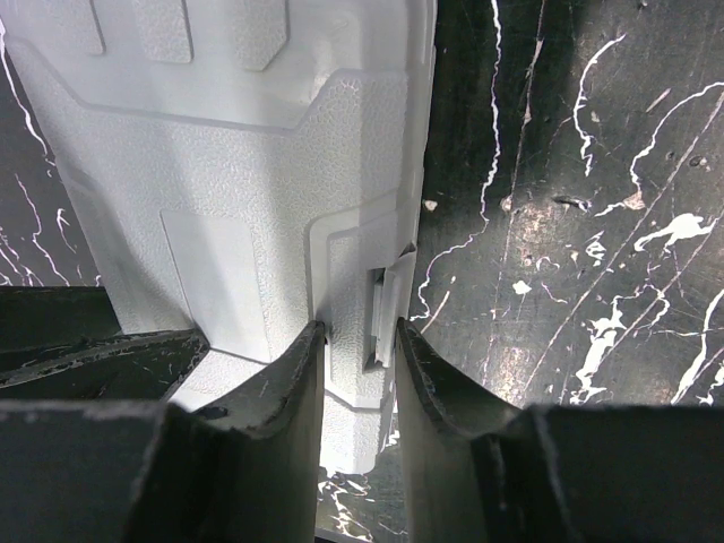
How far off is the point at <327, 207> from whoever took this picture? Roughly 119mm.
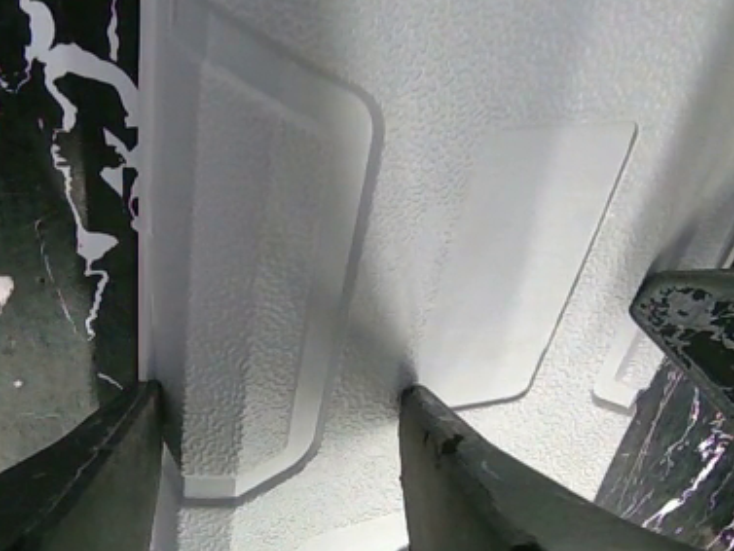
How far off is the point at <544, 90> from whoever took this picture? Roughly 116mm.
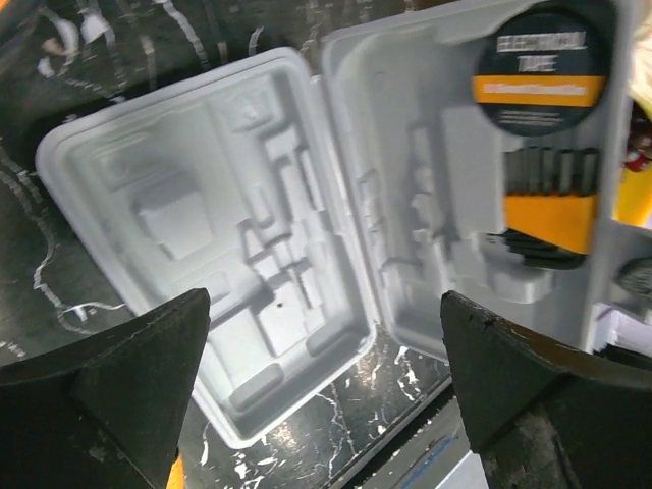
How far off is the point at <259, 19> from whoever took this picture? Roughly 191mm.
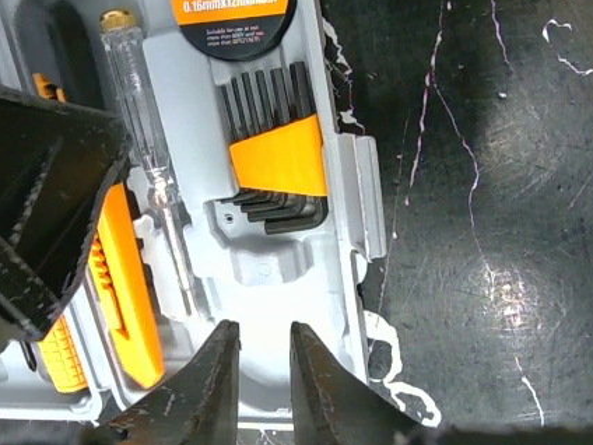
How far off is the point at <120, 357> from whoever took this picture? Roughly 241mm.
